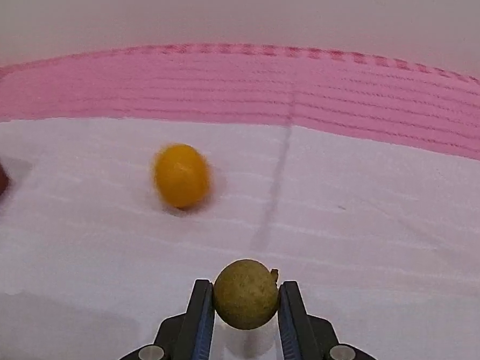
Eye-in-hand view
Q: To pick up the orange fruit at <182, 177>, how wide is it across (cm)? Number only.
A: 3.3
